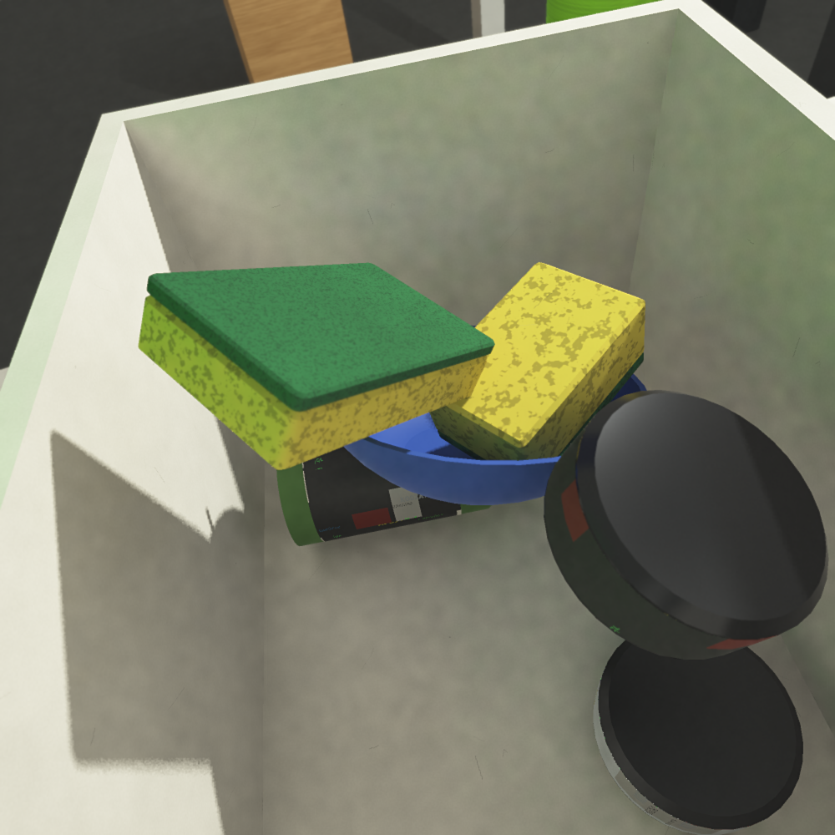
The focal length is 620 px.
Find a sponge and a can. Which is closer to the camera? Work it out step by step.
Sponge: pixel (546, 366), depth ~ 25.3 cm
Can: pixel (685, 527), depth ~ 18.4 cm
Depths: 18.4 < 25.3
Closer: can
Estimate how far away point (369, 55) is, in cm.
248.3
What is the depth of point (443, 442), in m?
0.328
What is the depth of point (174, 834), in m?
0.218
